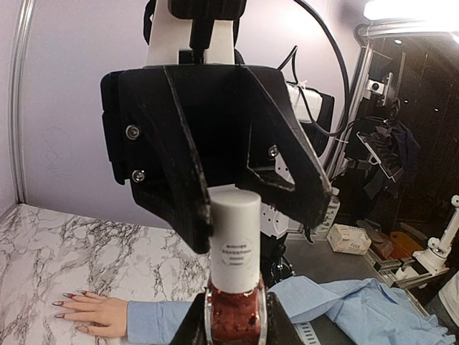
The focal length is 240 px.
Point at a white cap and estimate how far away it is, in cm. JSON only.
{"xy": [237, 208], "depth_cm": 6.6}
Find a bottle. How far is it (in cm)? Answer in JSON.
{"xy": [234, 308], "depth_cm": 6.8}
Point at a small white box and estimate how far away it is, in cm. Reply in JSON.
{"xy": [351, 240], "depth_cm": 76.5}
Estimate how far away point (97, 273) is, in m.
0.459
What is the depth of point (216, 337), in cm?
6.3
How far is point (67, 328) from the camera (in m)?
0.311
